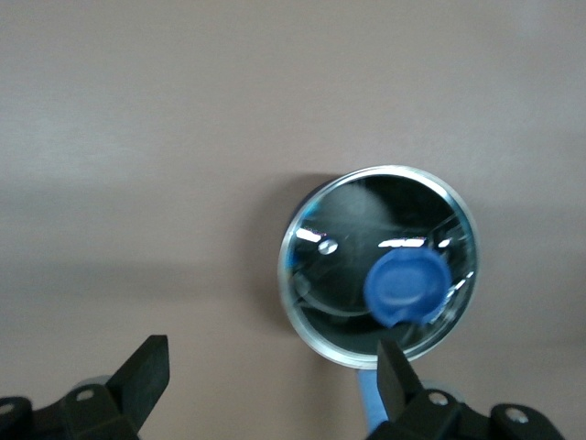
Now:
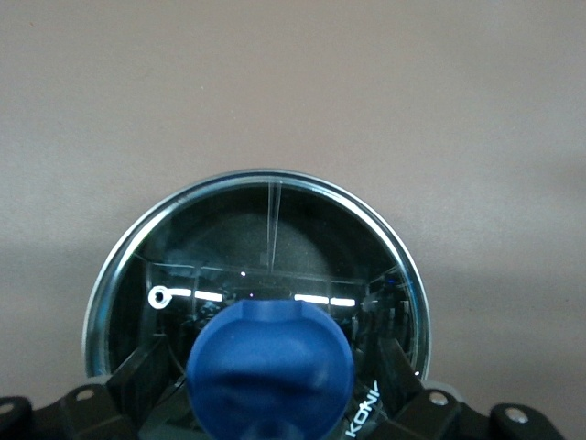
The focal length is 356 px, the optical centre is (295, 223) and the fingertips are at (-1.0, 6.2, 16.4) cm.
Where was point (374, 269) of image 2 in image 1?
[435, 219]
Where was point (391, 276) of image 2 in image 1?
[449, 221]
